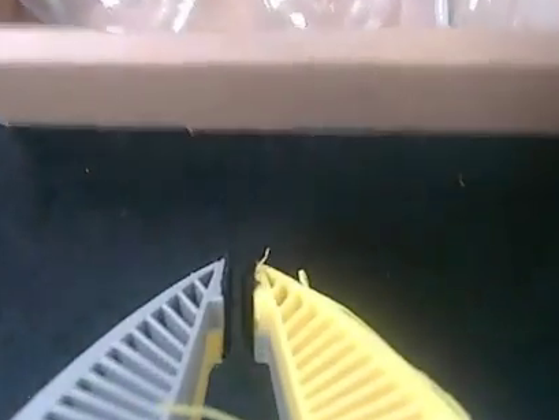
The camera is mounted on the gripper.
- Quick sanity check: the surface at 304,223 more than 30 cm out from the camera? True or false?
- false
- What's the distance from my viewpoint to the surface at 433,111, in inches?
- about 5.5 in
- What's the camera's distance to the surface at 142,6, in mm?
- about 180 mm
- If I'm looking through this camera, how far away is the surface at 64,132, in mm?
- about 177 mm
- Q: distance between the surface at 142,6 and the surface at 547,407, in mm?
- about 151 mm
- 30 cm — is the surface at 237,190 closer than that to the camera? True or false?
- true
